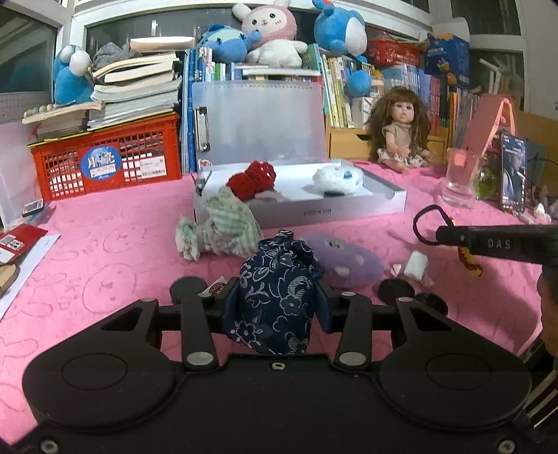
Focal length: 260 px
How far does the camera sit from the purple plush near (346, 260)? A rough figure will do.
0.19 metres
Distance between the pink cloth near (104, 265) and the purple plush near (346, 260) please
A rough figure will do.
0.25 metres
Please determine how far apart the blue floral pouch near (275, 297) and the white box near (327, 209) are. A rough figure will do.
0.21 metres
